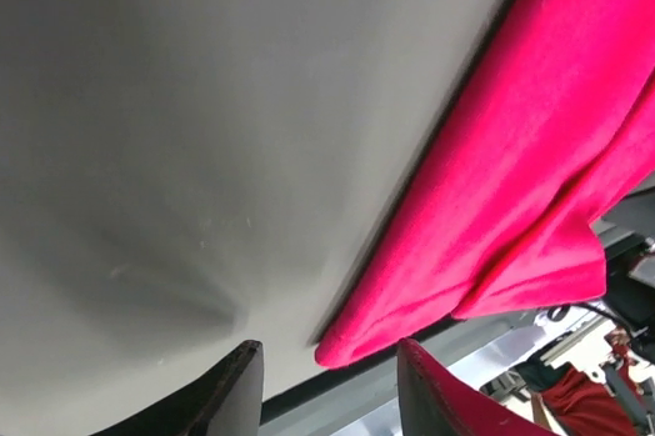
### Is the red cloth at (595, 80) rightward of where the gripper currently is? (Y/N)
Y

### In the direction the gripper is pointing, how far off is the red cloth at (595, 80)?
The axial distance from the jaws to the red cloth at (595, 80) is 4.2 centimetres.

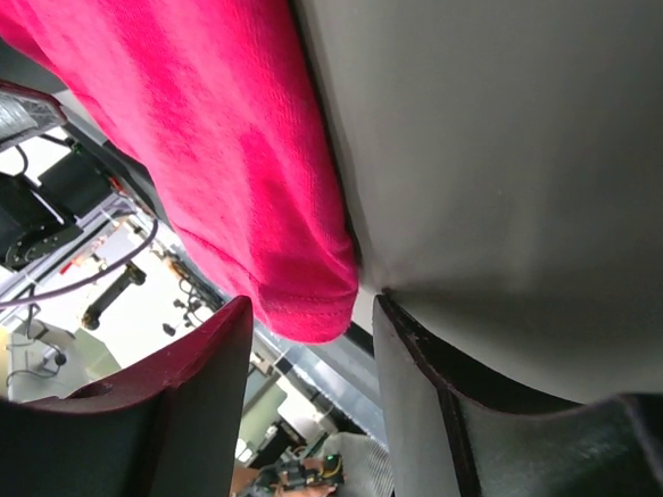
### Is the red cloth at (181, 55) rightward of where the gripper currently is? (Y/N)
N

### In the direction the gripper is pointing, how far off is the red cloth?
The axial distance from the jaws to the red cloth is 1.3 centimetres.

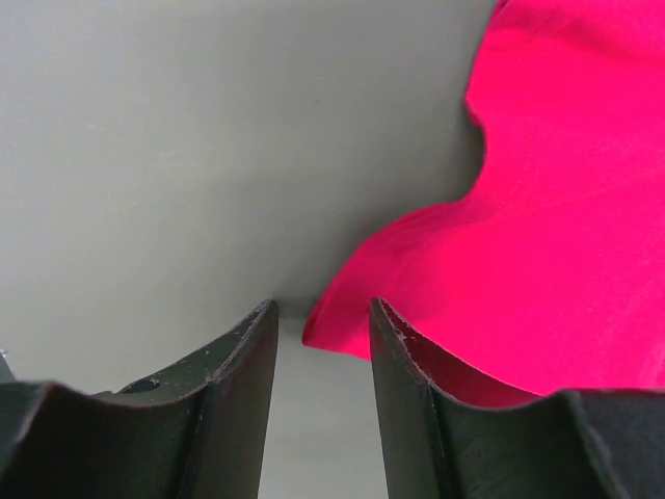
### Is the red cloth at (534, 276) rightward of where the gripper currently is? (Y/N)
Y

### In the direction the gripper is pointing, how far off is the red cloth?
The axial distance from the jaws to the red cloth is 1.5 centimetres.

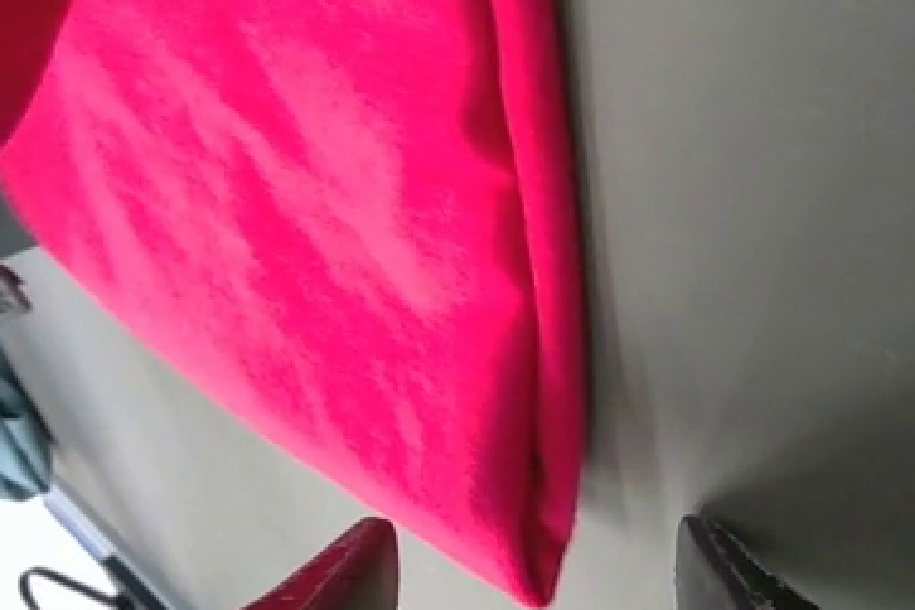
### Is the red cloth at (291, 137) rightward of where the gripper currently is? (Y/N)
N

### In the direction the gripper is pointing, how far off is the red cloth at (291, 137)?
The axial distance from the jaws to the red cloth at (291, 137) is 4.9 centimetres.

